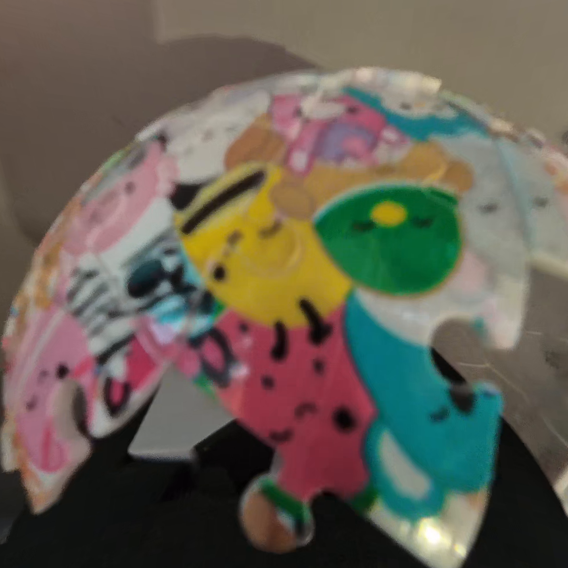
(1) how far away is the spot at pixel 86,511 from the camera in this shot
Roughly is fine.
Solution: 2 inches.
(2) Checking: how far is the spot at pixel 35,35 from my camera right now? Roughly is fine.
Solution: 4 inches.
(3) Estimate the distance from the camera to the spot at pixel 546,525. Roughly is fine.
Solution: 2 inches.
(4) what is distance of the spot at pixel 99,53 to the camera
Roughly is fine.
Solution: 4 inches.
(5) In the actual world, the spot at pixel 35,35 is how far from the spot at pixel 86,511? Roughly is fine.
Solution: 5 inches.
